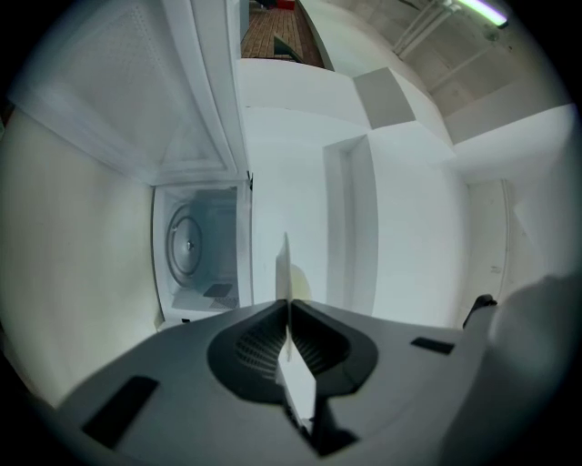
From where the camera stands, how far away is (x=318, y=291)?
60.1 centimetres

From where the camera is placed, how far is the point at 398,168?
45.9cm

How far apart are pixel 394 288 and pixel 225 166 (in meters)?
0.696

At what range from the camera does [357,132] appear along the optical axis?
48.6 centimetres

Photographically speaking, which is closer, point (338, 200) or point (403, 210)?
point (403, 210)

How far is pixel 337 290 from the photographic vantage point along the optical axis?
0.622 metres

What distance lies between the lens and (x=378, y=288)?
19.12 inches

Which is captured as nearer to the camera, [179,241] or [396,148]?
[179,241]

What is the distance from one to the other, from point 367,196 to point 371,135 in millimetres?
283

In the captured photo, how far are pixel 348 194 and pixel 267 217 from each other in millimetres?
408

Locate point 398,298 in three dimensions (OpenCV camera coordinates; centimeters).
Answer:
(45.0, 27.6, 45.1)

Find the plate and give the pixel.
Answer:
[284, 273]

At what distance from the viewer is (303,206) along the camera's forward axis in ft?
1.923

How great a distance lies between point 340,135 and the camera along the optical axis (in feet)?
1.689

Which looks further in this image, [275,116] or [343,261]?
[343,261]

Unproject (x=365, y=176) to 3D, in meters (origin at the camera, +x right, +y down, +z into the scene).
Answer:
(0.331, -0.247, 0.541)

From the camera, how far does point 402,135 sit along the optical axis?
429mm

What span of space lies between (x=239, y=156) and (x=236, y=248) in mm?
172
